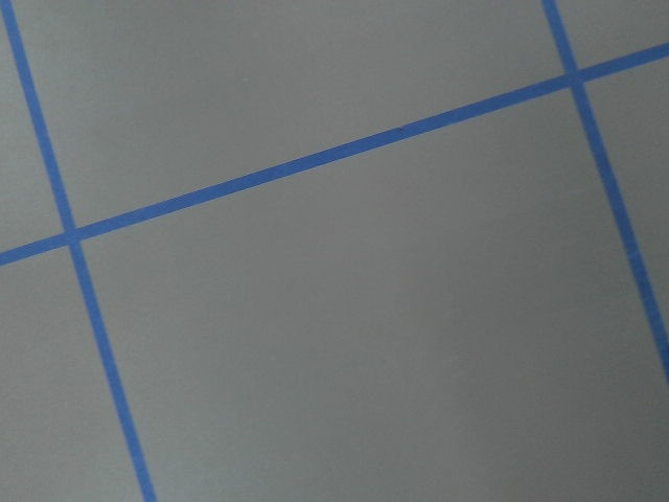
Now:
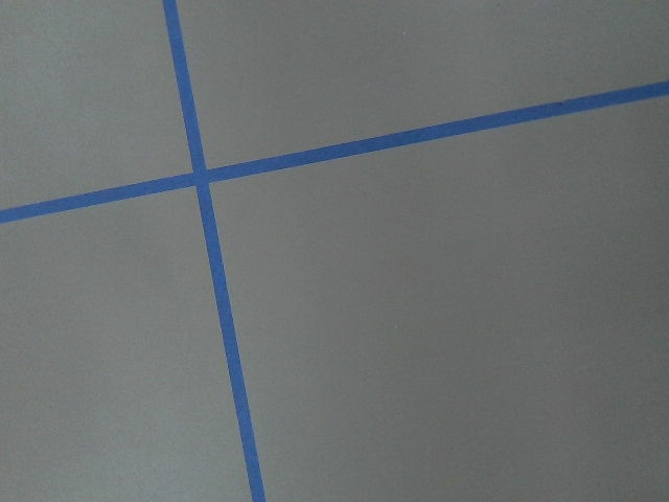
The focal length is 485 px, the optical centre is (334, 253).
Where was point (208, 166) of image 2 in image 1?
[78, 225]
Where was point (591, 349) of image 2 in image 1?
[458, 360]
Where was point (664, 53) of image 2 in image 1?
[493, 70]
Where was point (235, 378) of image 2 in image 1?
[124, 424]
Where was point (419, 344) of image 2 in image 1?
[295, 373]
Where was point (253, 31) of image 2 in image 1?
[106, 93]
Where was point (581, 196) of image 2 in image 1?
[431, 214]
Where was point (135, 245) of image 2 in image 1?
[17, 307]
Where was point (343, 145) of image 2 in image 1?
[201, 191]
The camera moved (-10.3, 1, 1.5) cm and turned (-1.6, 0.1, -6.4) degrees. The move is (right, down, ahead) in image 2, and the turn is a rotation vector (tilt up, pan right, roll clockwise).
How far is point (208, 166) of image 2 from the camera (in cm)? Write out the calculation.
Match in image 1: (78, 225)
Lens distortion: small
Without the rotation = (78, 225) rotated by (1.6, -0.1, 6.4) degrees = (82, 183)
Parallax in x = 82 - 208 = -126 px
Pixels from centre = 82 - 334 = -252 px
Depth = (focal length * move right - pixels from centre * move ahead) / parallax = (485 * (-10.3) - (-252) * 1.5) / (-126) = (-4995.5 - (-378)) / (-126) = -4617.5 / (-126) = 36.6 cm
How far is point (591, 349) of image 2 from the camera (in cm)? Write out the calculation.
Match in image 1: (458, 360)
Lens distortion: small
Without the rotation = (458, 360) rotated by (1.6, -0.1, 6.4) degrees = (444, 359)
Parallax in x = 444 - 591 = -147 px
Pixels from centre = 444 - 334 = 110 px
Depth = (focal length * move right - pixels from centre * move ahead) / parallax = (485 * (-10.3) - 110 * 1.5) / (-147) = (-4995.5 - 165) / (-147) = -5160.5 / (-147) = 35.1 cm
